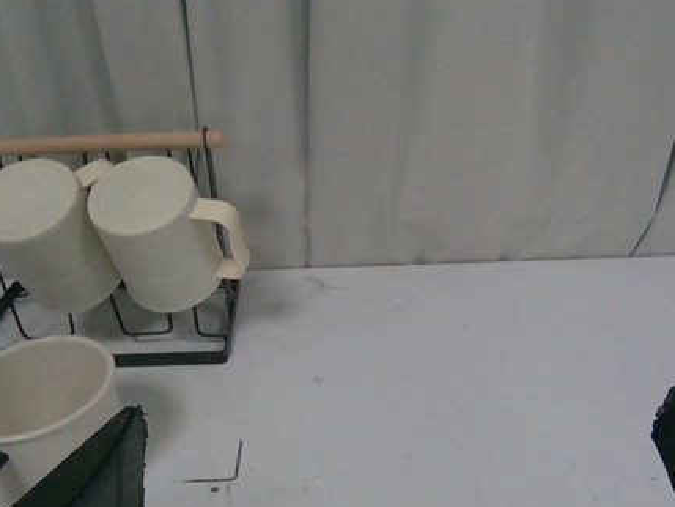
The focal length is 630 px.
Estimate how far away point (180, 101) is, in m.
0.51
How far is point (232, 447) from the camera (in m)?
0.44
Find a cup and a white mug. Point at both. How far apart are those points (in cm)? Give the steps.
Cup: at (151, 218), depth ≈ 42.5 cm
White mug: at (38, 395), depth ≈ 41.5 cm
Difference across the image ≈ 14.0 cm
Depth difference = 42.5 - 41.5 = 1.0 cm
Straight-line distance = √(difference across the image² + depth difference²) = √(14.0² + 1.0²) = 14.0 cm
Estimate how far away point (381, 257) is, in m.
0.65
